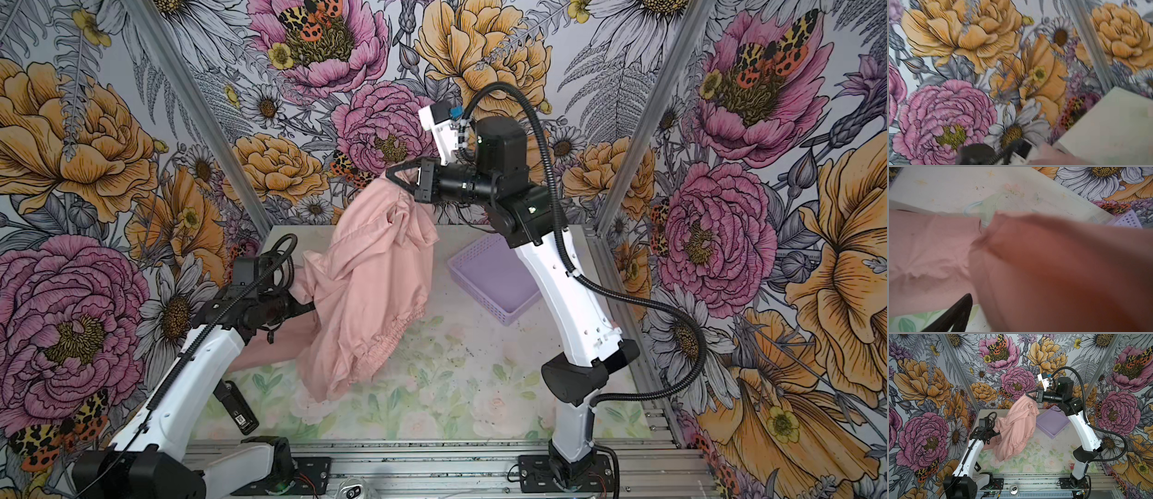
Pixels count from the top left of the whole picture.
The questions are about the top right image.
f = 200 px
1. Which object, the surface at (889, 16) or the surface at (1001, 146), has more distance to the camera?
the surface at (1001, 146)
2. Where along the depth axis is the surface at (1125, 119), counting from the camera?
72.7 cm
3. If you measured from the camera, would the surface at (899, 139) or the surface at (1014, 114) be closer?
the surface at (899, 139)
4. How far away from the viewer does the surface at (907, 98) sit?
58.9 cm
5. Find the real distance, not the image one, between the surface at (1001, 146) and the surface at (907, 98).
37.7 cm
